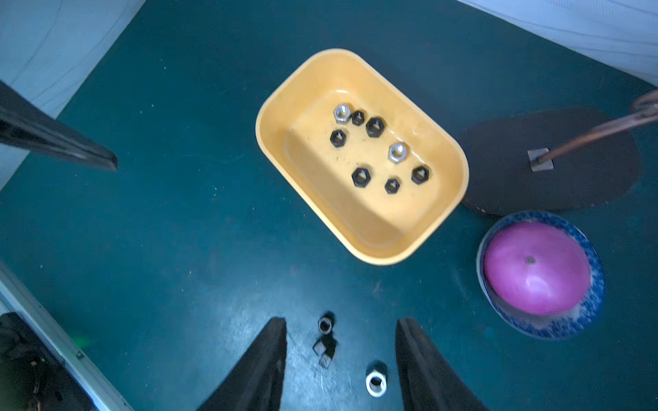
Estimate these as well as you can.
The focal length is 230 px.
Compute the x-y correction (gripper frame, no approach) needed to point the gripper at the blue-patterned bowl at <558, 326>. Right: 0.223 m and down: 0.119 m.
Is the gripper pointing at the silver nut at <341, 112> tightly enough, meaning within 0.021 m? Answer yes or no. No.
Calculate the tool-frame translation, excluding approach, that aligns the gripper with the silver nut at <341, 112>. Right: 0.008 m and up: 0.046 m.
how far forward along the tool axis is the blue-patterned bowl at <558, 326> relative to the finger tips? 0.093 m.
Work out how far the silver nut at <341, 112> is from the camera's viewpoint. 0.343 m.
